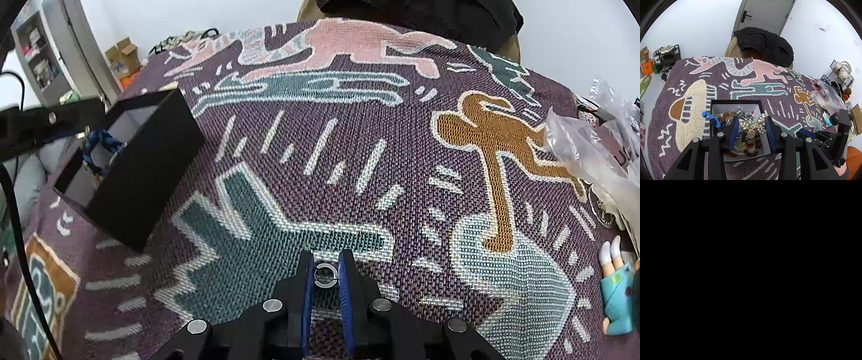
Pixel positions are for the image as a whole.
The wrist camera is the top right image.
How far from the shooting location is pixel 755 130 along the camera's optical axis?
13.8 cm

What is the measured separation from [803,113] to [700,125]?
1.115ft

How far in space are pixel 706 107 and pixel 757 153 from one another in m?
0.16

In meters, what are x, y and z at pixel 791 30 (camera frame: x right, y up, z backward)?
(0.677, 1.124, -0.996)

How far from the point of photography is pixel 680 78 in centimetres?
21.8

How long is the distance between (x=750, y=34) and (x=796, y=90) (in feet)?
1.48

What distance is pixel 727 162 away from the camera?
0.310ft

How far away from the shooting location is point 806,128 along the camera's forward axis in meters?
0.24

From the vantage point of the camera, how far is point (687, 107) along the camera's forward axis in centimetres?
17.6

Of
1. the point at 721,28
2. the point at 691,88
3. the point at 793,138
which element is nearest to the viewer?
the point at 793,138

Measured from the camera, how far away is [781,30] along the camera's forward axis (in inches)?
47.87

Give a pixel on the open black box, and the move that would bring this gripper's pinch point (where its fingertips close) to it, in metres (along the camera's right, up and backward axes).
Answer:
(736,102), offset (-0.032, 0.022, -0.042)

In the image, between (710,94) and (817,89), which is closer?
(710,94)

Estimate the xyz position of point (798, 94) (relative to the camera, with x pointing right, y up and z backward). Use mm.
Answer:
(213, 11, -351)

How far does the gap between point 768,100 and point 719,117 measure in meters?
0.16

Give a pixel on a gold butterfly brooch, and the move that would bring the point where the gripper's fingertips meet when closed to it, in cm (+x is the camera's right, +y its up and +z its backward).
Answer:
(754, 126), offset (0.5, -1.5, -0.2)

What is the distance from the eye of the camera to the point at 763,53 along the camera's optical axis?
1.791ft

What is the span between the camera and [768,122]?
104 mm

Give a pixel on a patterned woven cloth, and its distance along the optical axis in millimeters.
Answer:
[698, 77], 248 millimeters

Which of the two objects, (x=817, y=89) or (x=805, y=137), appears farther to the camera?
(x=817, y=89)
